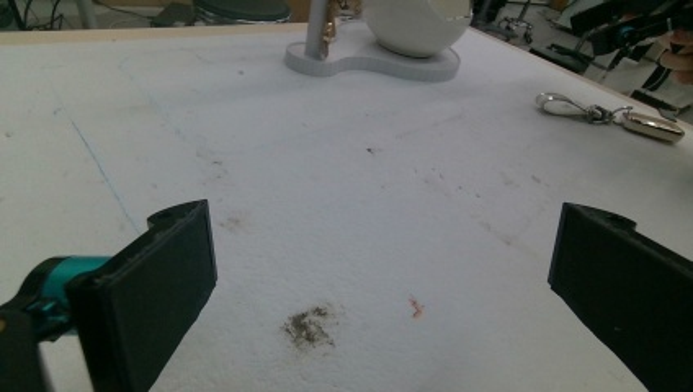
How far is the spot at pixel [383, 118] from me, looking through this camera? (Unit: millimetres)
328 mm

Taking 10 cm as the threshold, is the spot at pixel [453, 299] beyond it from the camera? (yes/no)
yes

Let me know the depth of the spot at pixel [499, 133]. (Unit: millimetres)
356 mm

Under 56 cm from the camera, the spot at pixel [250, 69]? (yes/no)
yes

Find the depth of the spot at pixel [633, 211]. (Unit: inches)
11.7 in

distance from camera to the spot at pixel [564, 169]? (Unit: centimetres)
32.8 cm

